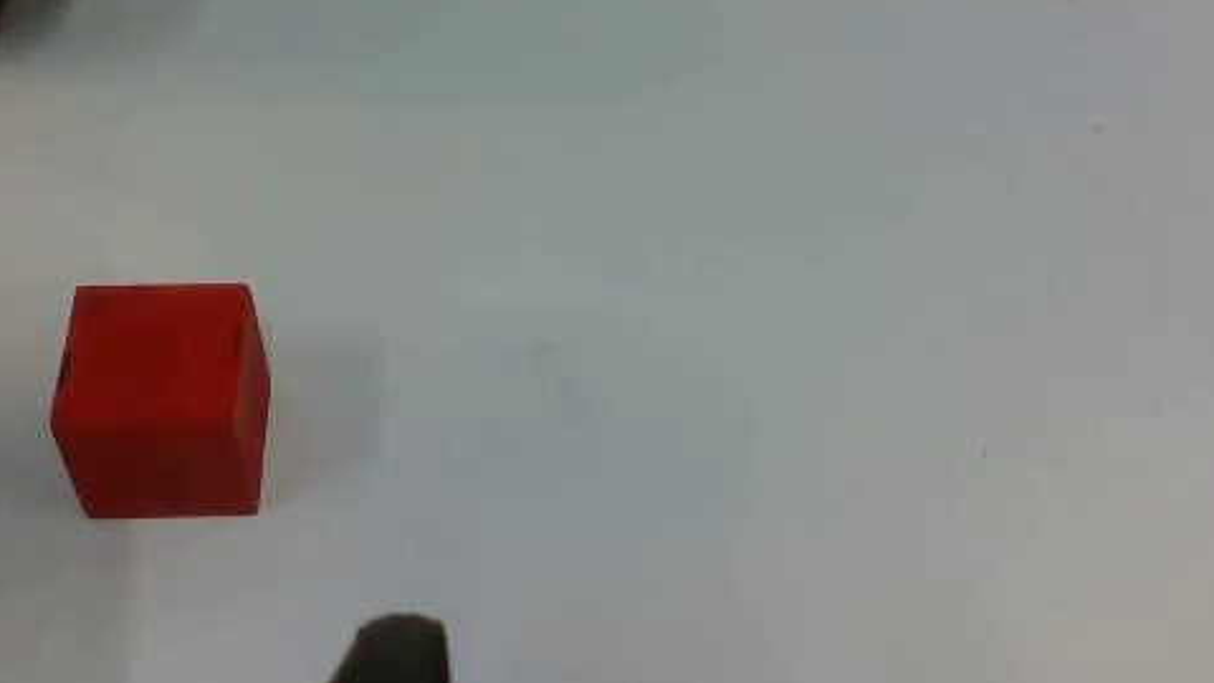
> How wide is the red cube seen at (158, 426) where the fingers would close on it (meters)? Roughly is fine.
The red cube seen at (158, 426) is roughly 0.06 meters across.
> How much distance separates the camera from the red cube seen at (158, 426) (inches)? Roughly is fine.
From where the picture was taken, the red cube seen at (158, 426) is about 16 inches away.
